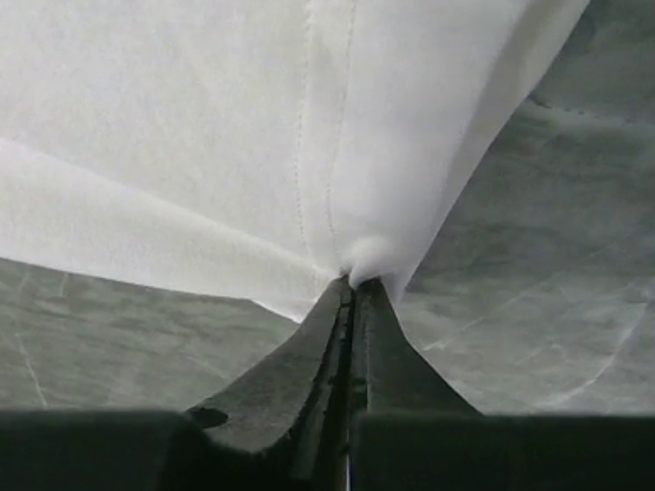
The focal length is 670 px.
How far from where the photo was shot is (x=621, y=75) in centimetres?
9.9

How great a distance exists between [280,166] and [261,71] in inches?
0.87

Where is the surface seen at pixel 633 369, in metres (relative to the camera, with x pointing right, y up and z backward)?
(0.082, -0.034, -0.174)

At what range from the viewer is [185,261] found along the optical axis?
163 millimetres

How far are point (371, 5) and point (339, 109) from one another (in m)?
0.021

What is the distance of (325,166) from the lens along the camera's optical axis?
0.414ft

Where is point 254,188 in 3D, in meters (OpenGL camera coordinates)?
(-0.015, 0.012, -0.136)

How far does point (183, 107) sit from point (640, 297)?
4.20 inches

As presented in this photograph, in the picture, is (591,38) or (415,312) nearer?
(591,38)

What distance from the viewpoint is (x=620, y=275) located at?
14.1 cm

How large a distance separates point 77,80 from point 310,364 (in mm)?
69

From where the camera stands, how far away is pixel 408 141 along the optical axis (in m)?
0.117

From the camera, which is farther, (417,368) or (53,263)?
(53,263)

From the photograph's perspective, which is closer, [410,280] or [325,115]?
[325,115]

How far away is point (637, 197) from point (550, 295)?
0.125ft

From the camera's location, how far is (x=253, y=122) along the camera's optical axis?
122 mm

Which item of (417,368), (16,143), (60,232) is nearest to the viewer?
(417,368)

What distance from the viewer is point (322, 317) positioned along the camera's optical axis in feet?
0.391

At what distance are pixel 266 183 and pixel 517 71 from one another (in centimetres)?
5.5

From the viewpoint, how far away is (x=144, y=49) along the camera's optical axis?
0.114 meters

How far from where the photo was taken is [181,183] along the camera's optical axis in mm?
140

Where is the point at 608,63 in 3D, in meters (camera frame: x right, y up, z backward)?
(0.043, 0.028, -0.098)

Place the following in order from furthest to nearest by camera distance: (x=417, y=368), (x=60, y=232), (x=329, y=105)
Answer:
(x=60, y=232)
(x=329, y=105)
(x=417, y=368)
